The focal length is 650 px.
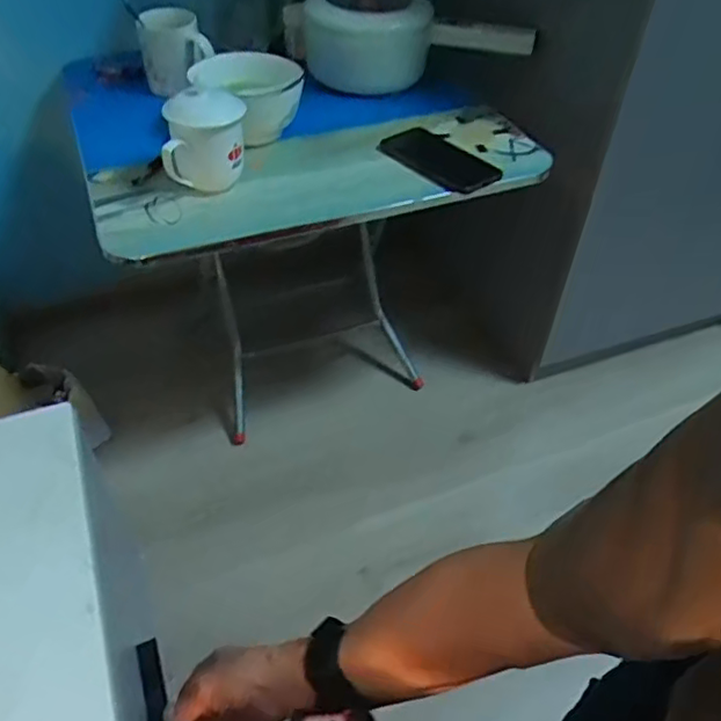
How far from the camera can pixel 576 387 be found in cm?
131.8

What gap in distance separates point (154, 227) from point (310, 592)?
0.618 metres

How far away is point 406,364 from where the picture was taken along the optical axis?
131.9cm

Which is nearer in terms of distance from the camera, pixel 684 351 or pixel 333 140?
pixel 333 140

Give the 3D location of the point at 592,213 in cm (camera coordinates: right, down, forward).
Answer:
(36.7, -23.2, 102.4)

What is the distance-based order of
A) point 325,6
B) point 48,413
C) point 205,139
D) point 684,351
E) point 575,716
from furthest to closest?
1. point 684,351
2. point 325,6
3. point 205,139
4. point 48,413
5. point 575,716

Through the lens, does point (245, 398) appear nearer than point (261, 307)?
Yes

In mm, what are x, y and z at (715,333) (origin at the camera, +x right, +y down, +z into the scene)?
(789, -60, 1439)

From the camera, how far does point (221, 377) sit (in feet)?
4.685

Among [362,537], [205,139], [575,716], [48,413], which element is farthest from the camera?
[362,537]

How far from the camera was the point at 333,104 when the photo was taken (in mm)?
1055

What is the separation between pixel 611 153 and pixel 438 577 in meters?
0.724

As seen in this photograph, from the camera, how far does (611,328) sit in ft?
4.262

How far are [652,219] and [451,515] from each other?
0.620m

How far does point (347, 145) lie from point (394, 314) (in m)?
0.635

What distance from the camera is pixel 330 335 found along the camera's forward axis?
1352 millimetres

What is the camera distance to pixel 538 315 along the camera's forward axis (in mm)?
1494

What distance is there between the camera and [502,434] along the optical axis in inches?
49.09

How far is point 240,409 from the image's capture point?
125.7cm

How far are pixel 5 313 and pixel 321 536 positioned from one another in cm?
77.2

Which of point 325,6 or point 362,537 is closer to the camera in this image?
point 325,6

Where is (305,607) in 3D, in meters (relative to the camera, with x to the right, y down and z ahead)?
(-0.087, 0.392, 1.024)

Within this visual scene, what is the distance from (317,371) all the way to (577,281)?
1.721 feet
